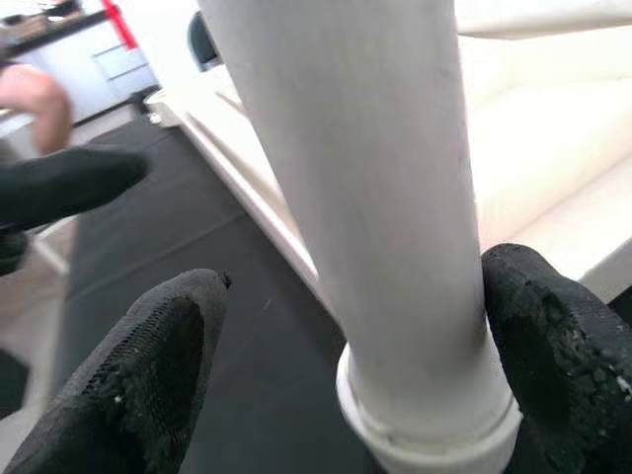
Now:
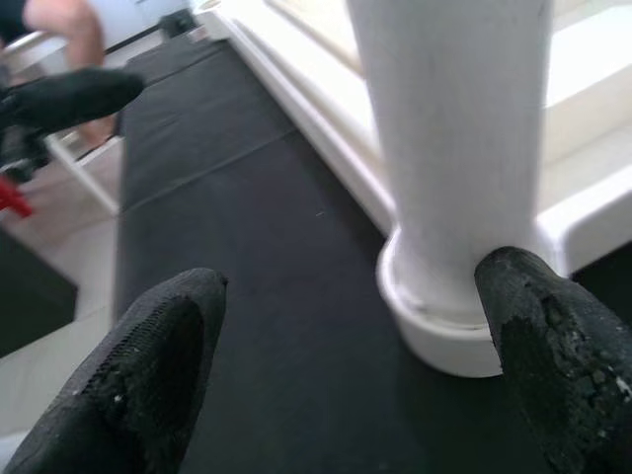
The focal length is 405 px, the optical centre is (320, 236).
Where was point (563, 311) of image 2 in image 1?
on the gripper
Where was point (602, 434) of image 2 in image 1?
on the gripper
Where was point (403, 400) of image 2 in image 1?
out of view
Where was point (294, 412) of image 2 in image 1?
out of view
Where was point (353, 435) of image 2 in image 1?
out of view
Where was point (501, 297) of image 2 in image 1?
on the gripper
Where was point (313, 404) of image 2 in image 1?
out of view
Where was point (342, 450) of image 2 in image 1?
out of view
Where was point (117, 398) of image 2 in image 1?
on the gripper
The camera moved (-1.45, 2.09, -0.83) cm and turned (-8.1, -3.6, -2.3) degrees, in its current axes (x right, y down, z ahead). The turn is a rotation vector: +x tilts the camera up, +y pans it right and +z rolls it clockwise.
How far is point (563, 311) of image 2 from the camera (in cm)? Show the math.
Same point in image 1: it moves with the camera, so can't triangulate
Depth by eye ≈ 6.6 cm
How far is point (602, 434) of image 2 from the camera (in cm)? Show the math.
Same point in image 1: it moves with the camera, so can't triangulate
Depth by eye ≈ 5.8 cm
